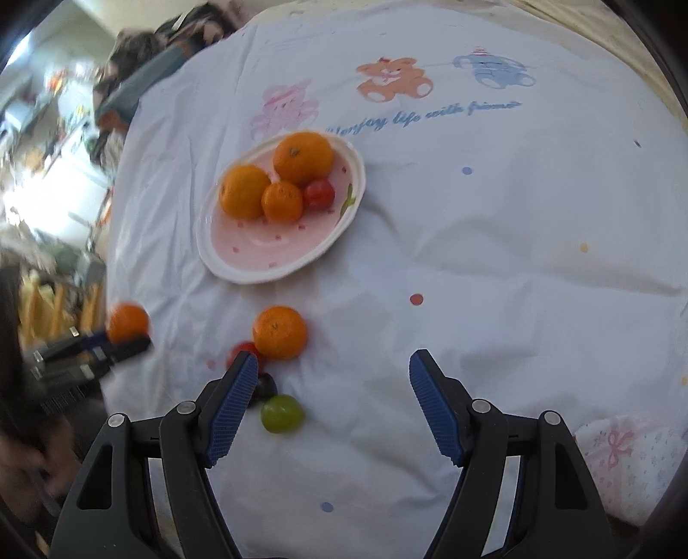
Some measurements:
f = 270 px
Query: Measure the width of the small red tomato from the image. Roughly is fine. Say it as you would aloud.
Result: three centimetres
Query: I'd like to know which is nearer the camera: the pink plate or the green fruit.
Result: the green fruit
Query: Judging from the image, how far is the small red tomato @ (319, 195) from the green fruit @ (282, 413)? Roughly is fine. Say it as you would aloud.
Result: nineteen centimetres
Query: Depth to the white cloth, please. Roughly is fine. Say it as you would aloud.
Result: eighteen centimetres
Query: Please give distance of the white cloth @ (494, 257) from the pink plate @ (224, 268). Roughly is fine. Say it as you would aloud.
Result: twenty-four centimetres
